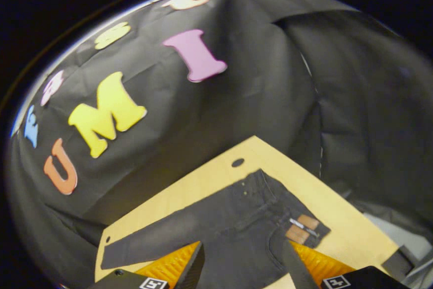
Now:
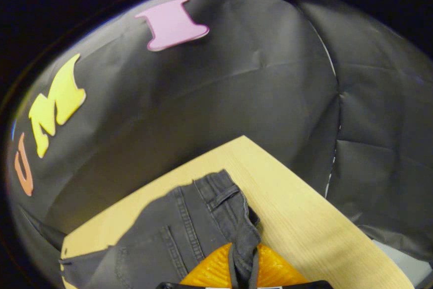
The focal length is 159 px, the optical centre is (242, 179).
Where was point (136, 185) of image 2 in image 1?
[182, 172]
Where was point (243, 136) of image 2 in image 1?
[254, 136]
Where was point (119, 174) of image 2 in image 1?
[171, 165]
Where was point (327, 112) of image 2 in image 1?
[311, 115]
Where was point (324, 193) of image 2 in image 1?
[319, 177]
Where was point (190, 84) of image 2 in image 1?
[218, 105]
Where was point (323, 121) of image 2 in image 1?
[308, 122]
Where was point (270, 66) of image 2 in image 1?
[268, 88]
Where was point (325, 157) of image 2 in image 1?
[314, 147]
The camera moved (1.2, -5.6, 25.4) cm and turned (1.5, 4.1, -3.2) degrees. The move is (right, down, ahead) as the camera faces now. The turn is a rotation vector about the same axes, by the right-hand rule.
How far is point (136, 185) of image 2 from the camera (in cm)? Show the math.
Same point in image 1: (182, 172)
Lens distortion: too large to triangulate
Estimated depth ≈ 41.5 cm
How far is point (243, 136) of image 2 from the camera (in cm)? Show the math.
Same point in image 1: (254, 136)
Lens distortion: too large to triangulate
Estimated depth ≈ 45.5 cm
